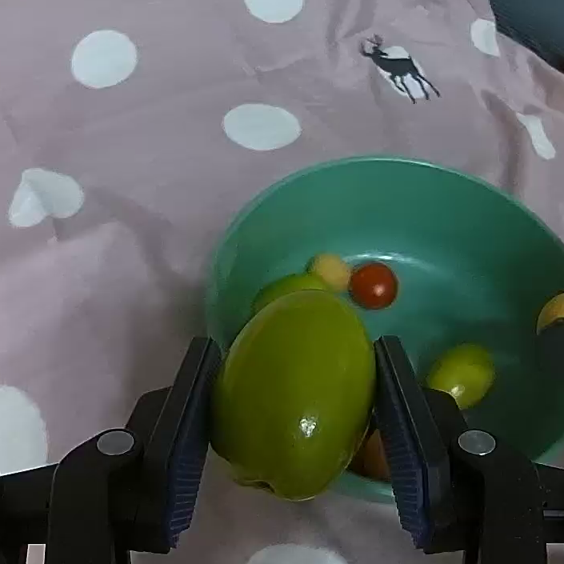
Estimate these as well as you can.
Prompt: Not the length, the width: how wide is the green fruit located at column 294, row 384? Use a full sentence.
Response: The estimated width of the green fruit located at column 294, row 384 is 3.3 centimetres.

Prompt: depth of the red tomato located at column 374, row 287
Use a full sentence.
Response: From the lens, the red tomato located at column 374, row 287 is about 30.3 centimetres away.

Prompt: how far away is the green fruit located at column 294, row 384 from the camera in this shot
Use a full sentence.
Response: The distance from the camera to the green fruit located at column 294, row 384 is 9.5 centimetres.

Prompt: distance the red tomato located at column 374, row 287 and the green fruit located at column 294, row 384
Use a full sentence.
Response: A string stretched from the red tomato located at column 374, row 287 to the green fruit located at column 294, row 384 would measure 21.4 centimetres.

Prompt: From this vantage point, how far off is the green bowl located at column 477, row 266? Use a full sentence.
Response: From where the picture was taken, the green bowl located at column 477, row 266 is about 31.9 centimetres away.

